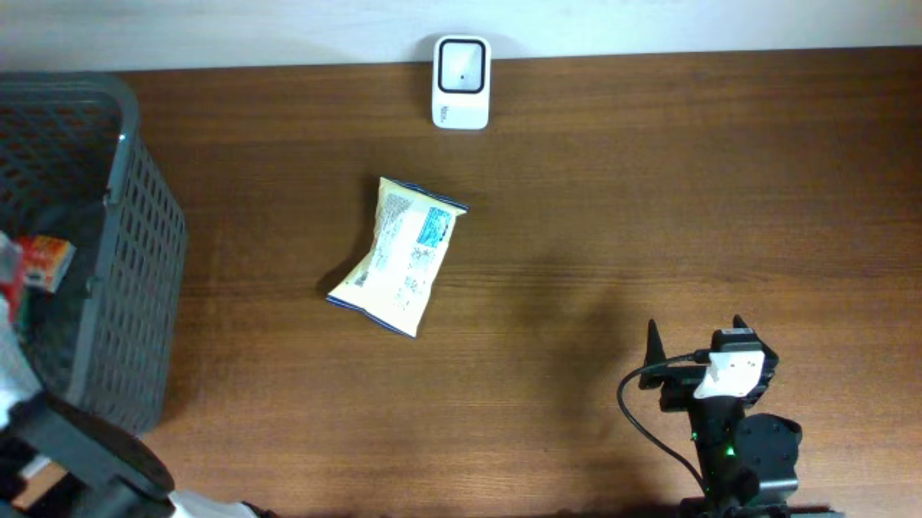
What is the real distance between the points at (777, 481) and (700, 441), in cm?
12.0
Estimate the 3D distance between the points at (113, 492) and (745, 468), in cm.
51.9
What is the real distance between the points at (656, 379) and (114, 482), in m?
0.529
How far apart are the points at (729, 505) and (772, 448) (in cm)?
7.7
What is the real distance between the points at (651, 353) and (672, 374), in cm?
3.4
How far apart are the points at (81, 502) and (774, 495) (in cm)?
56.3
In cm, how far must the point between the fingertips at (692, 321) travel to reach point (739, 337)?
5.6
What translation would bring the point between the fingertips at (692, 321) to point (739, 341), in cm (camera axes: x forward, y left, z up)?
-1.2, -5.1, -2.2
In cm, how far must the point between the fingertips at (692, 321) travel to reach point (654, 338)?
6.3
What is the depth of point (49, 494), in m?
0.455
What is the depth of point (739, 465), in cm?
60.0
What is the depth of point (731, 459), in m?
0.609
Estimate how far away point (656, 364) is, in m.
0.714
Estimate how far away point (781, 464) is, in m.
0.582
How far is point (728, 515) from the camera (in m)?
0.644
